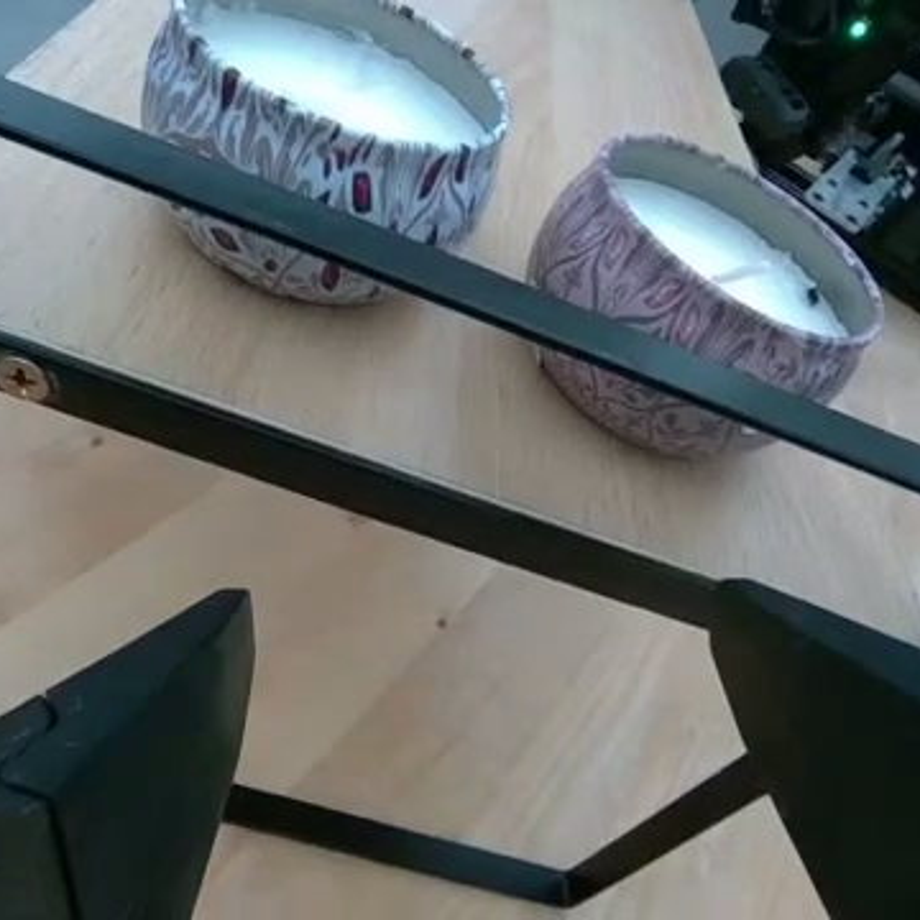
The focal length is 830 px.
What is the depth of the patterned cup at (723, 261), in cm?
14.7
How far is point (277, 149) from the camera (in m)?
0.12
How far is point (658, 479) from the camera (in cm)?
15.0
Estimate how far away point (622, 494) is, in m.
0.14
